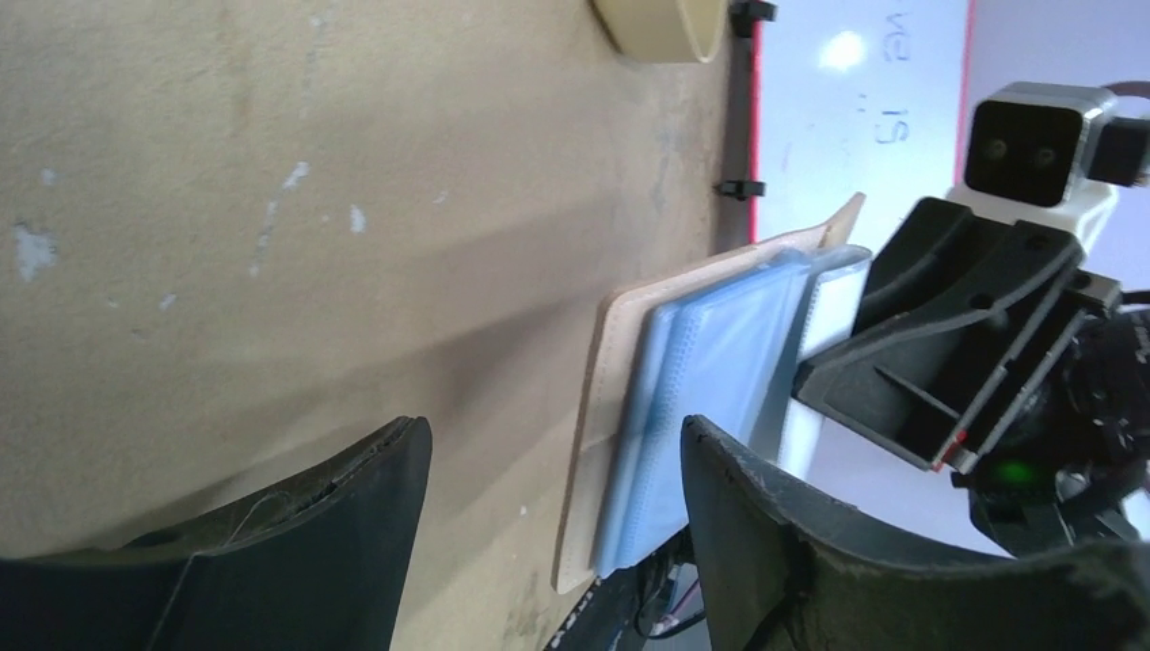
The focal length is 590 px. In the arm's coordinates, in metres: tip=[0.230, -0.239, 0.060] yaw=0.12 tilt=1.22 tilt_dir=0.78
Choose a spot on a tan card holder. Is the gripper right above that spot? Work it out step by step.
Tan card holder: at (606, 393)
Going straight down, the gripper lands at: (553, 429)
Offset right in the image: about 0.002 m
Offset up in the image: about 0.011 m
Image right, in the arm's axes = (cos(yaw), sin(yaw)) = (cos(0.12), sin(0.12)) = (0.993, 0.120)
Image up, in the arm's axes = (-sin(yaw), cos(yaw)) = (-0.120, 0.993)
Move = offset right * image right + offset up * image up = 0.002 * (0.993, 0.120) + 0.011 * (-0.120, 0.993) = (0.001, 0.011) m
Goal = tip + move = (0.230, -0.239) + (0.001, 0.011) = (0.231, -0.228) m
Distance to move = sqrt(0.001^2 + 0.011^2) = 0.011 m
Lined up (within 0.02 m)? 0.011 < 0.02, so yes
